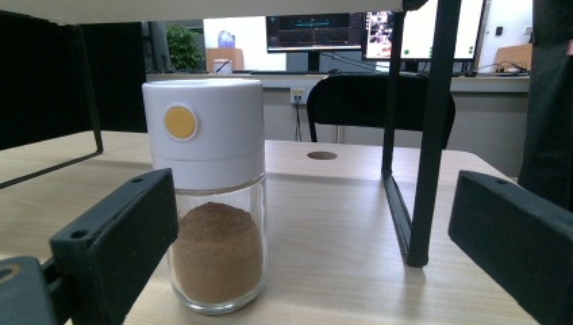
gripper aperture needed for the round yellow button at (180, 121)? I need it in meters. -> 0.014 m
